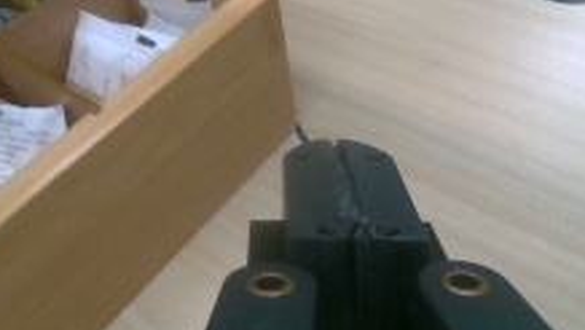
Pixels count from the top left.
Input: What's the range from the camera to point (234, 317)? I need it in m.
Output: 0.065
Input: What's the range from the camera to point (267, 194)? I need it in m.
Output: 0.249
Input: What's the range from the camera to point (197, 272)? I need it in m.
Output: 0.228
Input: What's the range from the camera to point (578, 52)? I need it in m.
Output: 0.283
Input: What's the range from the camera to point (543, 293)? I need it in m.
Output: 0.208
